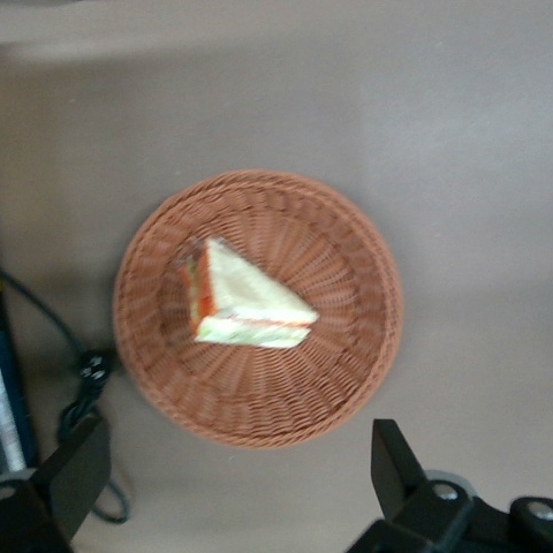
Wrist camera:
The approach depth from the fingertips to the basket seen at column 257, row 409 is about 0.331 m.
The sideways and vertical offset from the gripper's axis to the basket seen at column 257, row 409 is 0.009 m to the left and 0.151 m down.
